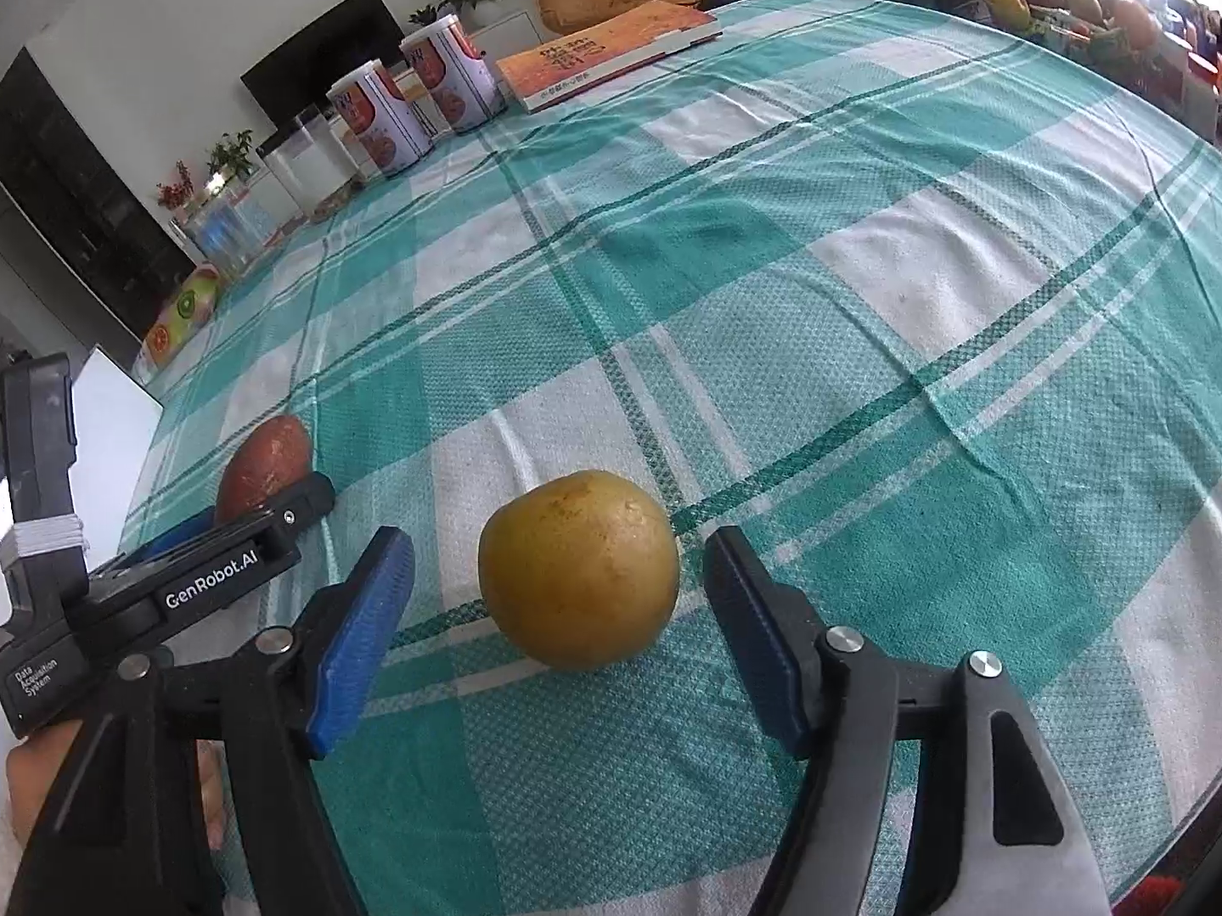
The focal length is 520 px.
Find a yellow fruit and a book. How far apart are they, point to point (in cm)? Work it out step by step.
Yellow fruit: pixel (578, 564), depth ~ 10.4 cm
Book: pixel (554, 70), depth ~ 42.1 cm
Difference across the image ~ 34.3 cm
Depth difference = 42.1 - 10.4 = 31.7 cm
Total distance = sqrt(difference across the image**2 + depth difference**2) = sqrt(34.3**2 + 31.7**2) = 46.7 cm
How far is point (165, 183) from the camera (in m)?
2.299
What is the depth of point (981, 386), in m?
0.120
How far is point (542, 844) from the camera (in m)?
0.098
